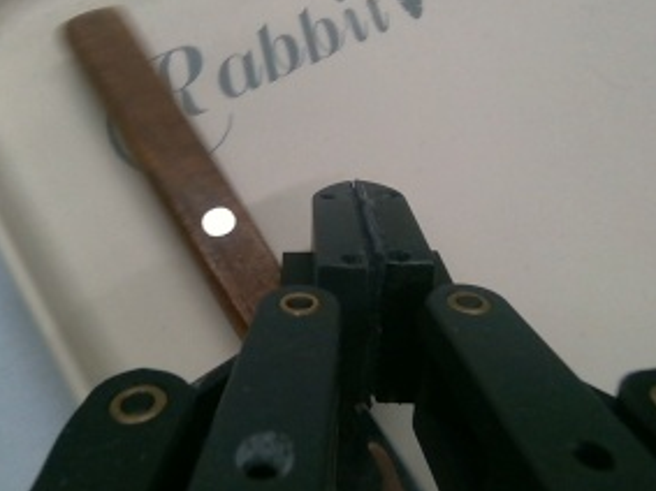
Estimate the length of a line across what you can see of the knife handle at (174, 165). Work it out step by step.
Actual size: about 1.4 cm
Edges: (152, 179), (205, 147)
Apparent size = sqrt((205 - 152)^2 + (179 - 147)^2) = 62 px
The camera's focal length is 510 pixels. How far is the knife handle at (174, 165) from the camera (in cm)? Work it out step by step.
Distance from the camera = focal length * actual size / apparent size = 510 * 1.4 / 62 = 11.5 cm
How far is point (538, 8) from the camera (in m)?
0.157
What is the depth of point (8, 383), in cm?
9.5
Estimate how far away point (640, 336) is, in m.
0.118
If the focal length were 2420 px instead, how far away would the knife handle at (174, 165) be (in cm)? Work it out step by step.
Distance from the camera = focal length * actual size / apparent size = 2420 * 1.4 / 62 = 54.6 cm
